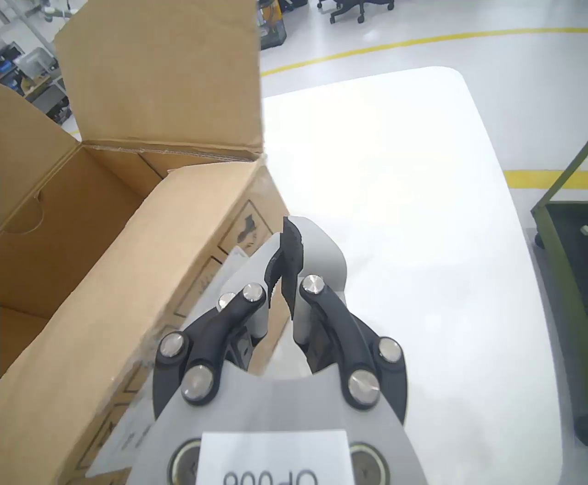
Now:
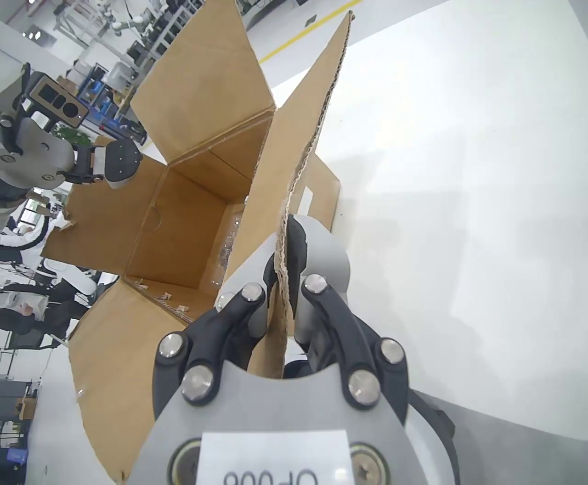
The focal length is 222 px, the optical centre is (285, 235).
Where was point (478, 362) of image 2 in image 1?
hidden
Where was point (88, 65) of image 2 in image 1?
[3, 42]
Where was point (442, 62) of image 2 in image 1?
[364, 124]
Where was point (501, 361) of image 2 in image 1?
[415, 438]
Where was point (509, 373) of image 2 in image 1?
[423, 452]
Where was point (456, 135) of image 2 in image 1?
[372, 190]
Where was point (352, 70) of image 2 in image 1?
[284, 114]
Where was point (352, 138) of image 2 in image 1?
[276, 176]
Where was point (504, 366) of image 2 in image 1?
[418, 444]
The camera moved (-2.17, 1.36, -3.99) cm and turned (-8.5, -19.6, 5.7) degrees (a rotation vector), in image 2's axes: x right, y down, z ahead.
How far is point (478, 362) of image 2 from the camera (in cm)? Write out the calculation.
Match in image 1: hidden, so can't triangulate
Depth: about 18.3 cm
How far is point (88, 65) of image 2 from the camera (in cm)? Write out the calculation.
Match in image 1: (3, 42)
Lens distortion: too large to triangulate
Depth: about 394.7 cm
